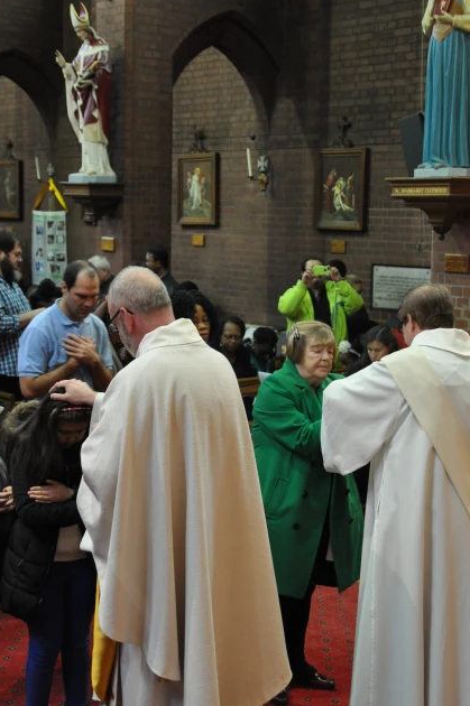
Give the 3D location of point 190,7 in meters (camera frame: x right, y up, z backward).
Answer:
(-0.53, 4.09, -11.44)

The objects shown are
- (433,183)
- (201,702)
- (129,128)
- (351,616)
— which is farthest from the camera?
(129,128)

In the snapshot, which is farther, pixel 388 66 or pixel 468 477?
pixel 388 66

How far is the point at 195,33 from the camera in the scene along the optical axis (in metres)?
11.8

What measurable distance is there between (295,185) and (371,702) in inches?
380

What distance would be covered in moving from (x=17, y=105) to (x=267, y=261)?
6205mm

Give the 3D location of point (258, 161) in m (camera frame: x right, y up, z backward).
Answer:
(0.31, 2.54, -12.92)

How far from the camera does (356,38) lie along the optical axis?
1165 centimetres

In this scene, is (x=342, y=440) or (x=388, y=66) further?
(x=388, y=66)

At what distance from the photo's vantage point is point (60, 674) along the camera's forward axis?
4.46 m

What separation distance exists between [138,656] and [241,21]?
34.3ft

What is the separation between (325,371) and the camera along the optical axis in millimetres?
4040

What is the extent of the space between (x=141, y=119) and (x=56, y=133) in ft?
15.2

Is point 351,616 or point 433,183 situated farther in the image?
point 433,183

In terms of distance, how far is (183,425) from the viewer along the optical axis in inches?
115

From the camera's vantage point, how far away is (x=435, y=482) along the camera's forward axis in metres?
3.47

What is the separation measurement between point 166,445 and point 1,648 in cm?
240

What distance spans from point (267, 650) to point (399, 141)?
29.6 feet

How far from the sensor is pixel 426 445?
346 cm

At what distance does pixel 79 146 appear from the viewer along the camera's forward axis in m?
15.0

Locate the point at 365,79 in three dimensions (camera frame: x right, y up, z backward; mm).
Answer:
(1555, 3277, -11580)

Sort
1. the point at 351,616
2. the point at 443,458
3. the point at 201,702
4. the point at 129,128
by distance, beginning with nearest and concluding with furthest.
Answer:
the point at 201,702
the point at 443,458
the point at 351,616
the point at 129,128

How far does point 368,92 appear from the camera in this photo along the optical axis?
38.0ft
